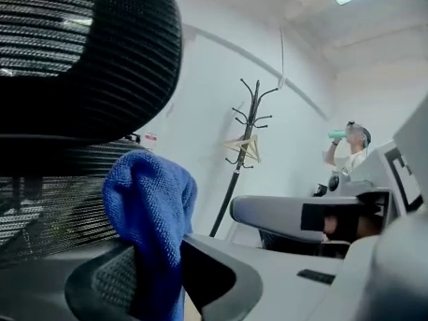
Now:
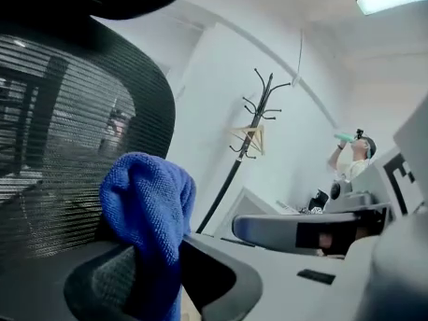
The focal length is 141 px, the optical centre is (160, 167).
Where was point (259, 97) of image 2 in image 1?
[248, 106]
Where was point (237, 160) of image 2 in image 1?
[235, 173]
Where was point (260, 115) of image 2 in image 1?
[251, 124]
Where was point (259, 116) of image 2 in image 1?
[251, 125]
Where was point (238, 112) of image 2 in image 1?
[230, 124]
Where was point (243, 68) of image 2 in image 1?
[229, 79]
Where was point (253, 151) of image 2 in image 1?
[250, 161]
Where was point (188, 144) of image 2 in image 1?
[184, 162]
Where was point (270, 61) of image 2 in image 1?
[254, 66]
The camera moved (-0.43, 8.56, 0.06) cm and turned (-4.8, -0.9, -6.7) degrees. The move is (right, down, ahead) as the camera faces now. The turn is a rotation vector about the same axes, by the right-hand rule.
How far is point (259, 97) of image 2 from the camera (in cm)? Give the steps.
Match in image 1: (248, 106)
Lens distortion: too large to triangulate
Depth: about 109.6 cm
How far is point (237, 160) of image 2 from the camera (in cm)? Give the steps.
Match in image 1: (235, 173)
Lens distortion: too large to triangulate
Depth: about 102.4 cm
